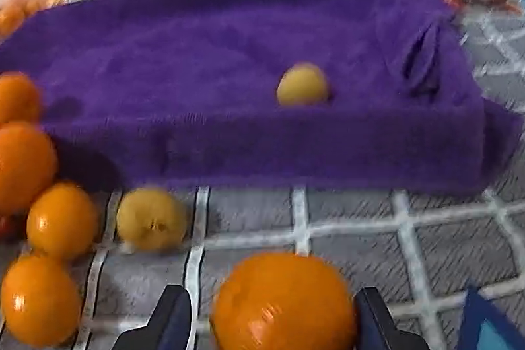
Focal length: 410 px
check: width of the yellow fruit at (152, 219) < 4 centimetres?
yes
From this vantage point, how far off is the yellow fruit at (152, 219)? A rough figure will do. Don't use digits.
fifteen centimetres
